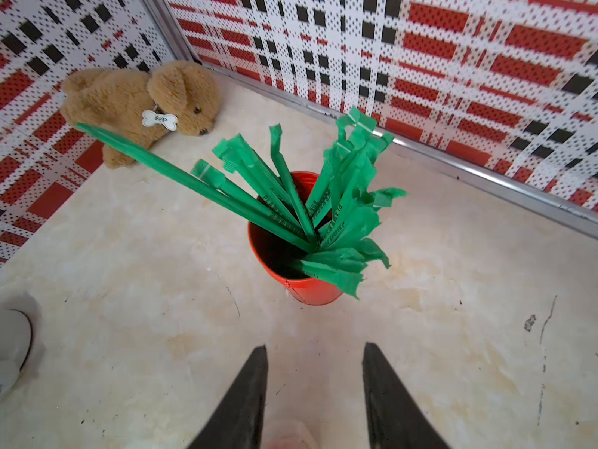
Pixel (x=525, y=195) is at a depth of 371 millimetres.
The distance from the camera to pixel (x=39, y=109) comes out to 452 millimetres.
Measured from the camera, pixel (x=372, y=361) is 85 millimetres away.
The camera sees pixel (x=227, y=373) at a depth of 337 millimetres.
By my estimate, pixel (x=510, y=434) is 269 millimetres from the camera.
